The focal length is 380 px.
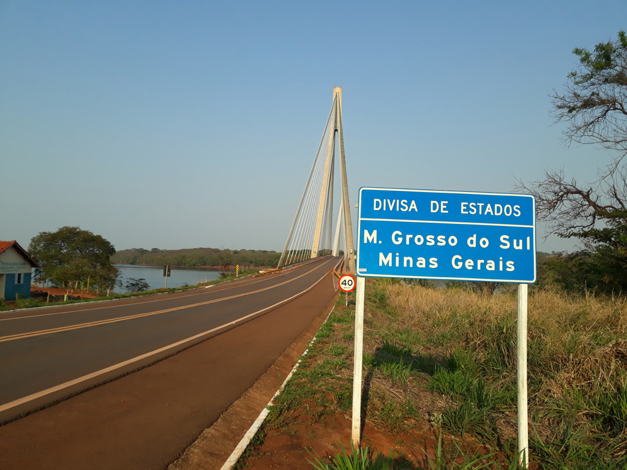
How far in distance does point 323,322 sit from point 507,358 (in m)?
7.28

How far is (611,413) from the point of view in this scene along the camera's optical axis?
4.40 m

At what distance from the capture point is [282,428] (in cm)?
441

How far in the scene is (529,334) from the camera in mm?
7082

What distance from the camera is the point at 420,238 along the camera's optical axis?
407 centimetres

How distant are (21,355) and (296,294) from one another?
16.4 meters

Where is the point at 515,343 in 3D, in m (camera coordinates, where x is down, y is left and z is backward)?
(1.90, -3.54, -6.59)

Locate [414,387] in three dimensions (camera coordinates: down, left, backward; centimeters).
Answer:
(227, -150, -562)

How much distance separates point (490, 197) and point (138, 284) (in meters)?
40.6

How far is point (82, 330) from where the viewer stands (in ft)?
33.1

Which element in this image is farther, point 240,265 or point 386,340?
point 240,265

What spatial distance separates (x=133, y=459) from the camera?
370 centimetres

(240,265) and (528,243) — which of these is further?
(240,265)

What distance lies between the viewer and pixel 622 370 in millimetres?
4906

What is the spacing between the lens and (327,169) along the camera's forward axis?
48844mm

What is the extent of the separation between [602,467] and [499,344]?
365cm

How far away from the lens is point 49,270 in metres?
41.2

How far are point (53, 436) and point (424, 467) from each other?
12.9ft

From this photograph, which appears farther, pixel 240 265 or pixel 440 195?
pixel 240 265

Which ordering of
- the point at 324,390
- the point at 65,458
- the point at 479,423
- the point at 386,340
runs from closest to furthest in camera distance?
the point at 65,458, the point at 479,423, the point at 324,390, the point at 386,340

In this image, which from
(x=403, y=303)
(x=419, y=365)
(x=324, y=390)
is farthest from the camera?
(x=403, y=303)

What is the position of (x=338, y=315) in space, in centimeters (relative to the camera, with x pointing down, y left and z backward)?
(298, -92, -1393)

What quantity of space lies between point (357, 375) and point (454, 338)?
207 inches
